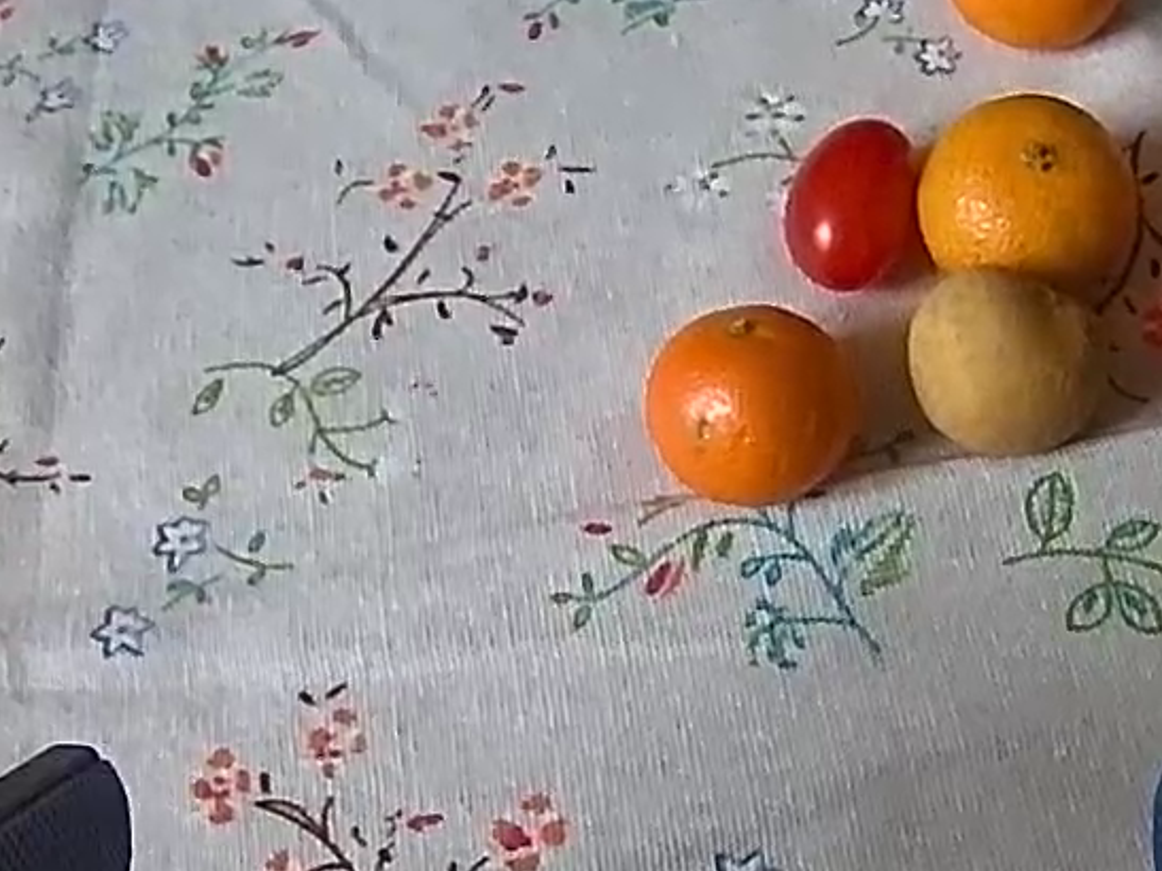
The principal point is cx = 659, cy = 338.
Relative to the camera, where is the oranges? Axes are x right, y down, z forward; units are inches.
(0.6, 0.1, 8.6)

